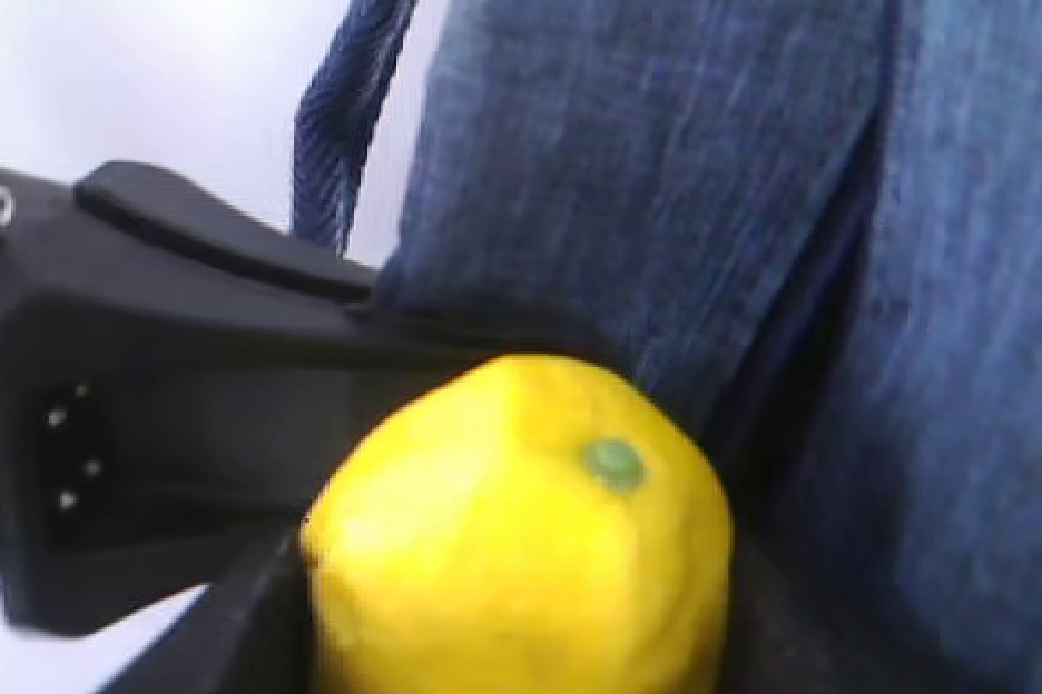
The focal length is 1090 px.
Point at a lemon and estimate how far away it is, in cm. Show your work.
Pixel: (513, 652)
Edges: (316, 633), (723, 637)
Size in pixels = √((723 - 316)² + (637 - 633)²) = 407 px
Real size ≈ 4.0 cm
Depth = focal length · real size / size in pixels = 1090 · 4.0 / 407 = 10.7 cm
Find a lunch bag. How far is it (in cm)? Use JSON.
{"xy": [958, 252], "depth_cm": 10.2}
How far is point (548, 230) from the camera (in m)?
0.12
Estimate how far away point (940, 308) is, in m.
0.10
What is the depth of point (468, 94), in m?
0.11
